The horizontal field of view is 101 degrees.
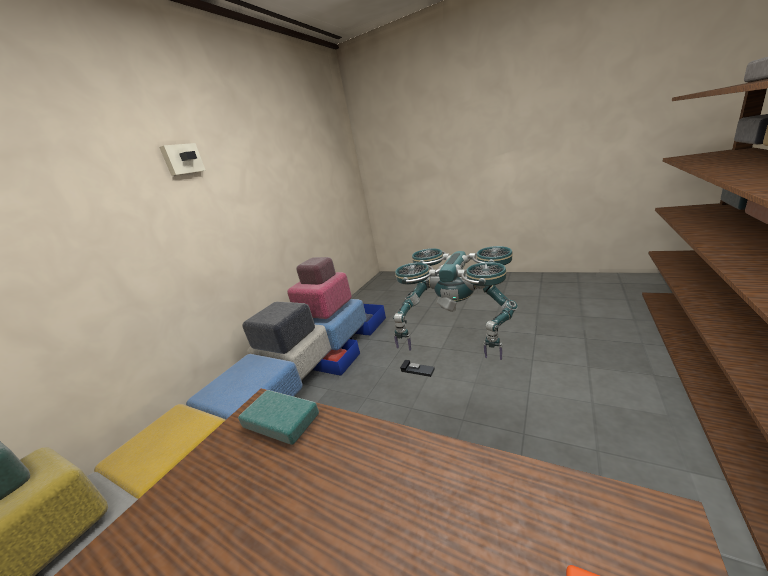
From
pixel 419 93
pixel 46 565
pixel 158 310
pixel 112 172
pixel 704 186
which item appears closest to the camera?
pixel 46 565

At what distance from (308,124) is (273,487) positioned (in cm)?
466.2

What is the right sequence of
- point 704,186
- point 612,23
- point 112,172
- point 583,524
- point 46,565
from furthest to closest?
point 704,186, point 612,23, point 112,172, point 46,565, point 583,524

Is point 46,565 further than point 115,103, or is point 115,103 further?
point 115,103

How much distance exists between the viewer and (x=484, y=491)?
4.519 feet

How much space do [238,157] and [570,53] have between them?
4290 millimetres

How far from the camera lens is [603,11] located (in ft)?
12.141

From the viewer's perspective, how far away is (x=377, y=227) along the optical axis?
630.1cm

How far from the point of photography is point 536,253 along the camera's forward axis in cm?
518.1

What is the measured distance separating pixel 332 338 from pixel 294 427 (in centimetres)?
199.8

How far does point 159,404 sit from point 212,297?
113.1 centimetres

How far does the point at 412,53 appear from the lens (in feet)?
15.559

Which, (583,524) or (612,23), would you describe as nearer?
(583,524)

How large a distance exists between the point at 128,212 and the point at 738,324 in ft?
16.361

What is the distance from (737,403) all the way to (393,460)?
2.741 meters

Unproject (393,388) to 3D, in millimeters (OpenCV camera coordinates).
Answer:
(101, 1064, 3354)

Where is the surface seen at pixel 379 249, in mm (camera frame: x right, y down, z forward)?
(-92, -790, 6504)

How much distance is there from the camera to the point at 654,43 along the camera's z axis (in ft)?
11.914

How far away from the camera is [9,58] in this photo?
2141mm

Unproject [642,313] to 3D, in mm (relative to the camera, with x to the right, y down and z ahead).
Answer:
(3064, 302, 3756)

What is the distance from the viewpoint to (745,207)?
279.2 centimetres

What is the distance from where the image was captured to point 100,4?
255.2cm
